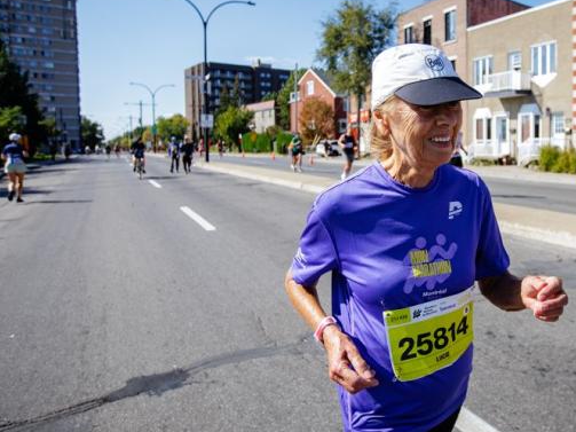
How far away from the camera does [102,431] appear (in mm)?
3238

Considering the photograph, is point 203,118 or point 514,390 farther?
point 203,118

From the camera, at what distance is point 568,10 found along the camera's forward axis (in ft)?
105

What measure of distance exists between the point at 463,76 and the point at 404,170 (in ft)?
140

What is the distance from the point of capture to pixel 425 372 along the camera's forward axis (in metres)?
1.81

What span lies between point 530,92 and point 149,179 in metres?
24.6

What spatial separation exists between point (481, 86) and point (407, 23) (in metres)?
13.1

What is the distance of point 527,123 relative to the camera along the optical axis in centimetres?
3551

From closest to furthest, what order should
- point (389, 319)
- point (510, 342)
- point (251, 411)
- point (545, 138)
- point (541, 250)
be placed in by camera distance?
1. point (389, 319)
2. point (251, 411)
3. point (510, 342)
4. point (541, 250)
5. point (545, 138)

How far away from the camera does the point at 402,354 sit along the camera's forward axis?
1.78 m

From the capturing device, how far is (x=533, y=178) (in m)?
24.1

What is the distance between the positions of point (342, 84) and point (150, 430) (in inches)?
2016

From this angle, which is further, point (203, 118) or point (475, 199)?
point (203, 118)

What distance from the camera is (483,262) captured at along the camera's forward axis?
6.83 feet

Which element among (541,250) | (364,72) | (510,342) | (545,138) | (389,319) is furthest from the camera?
(364,72)

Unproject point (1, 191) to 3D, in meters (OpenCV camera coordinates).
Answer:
(-10.67, -0.90, 20.84)

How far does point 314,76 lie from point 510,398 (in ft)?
255

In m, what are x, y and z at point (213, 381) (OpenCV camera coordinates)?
(-0.52, 1.16, 3.86)

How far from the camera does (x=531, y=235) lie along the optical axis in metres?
8.85

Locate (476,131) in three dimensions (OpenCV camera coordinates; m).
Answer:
(13.94, -6.25, 39.81)

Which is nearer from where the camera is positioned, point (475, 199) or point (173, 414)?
point (475, 199)

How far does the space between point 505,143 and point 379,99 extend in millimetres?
38225

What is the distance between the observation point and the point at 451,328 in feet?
6.24
